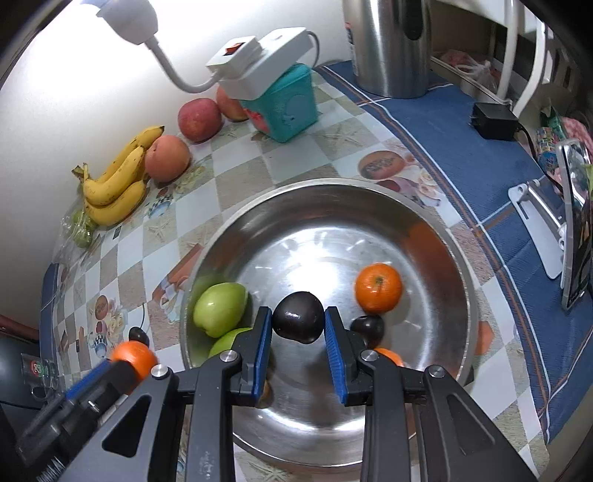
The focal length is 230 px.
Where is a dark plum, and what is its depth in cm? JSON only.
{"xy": [299, 317], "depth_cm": 11.7}
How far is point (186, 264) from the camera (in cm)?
23.6
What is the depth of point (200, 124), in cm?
28.5
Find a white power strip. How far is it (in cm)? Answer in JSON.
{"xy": [264, 66], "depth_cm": 16.1}
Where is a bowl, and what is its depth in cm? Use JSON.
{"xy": [459, 259], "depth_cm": 13.4}
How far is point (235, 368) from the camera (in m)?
0.074
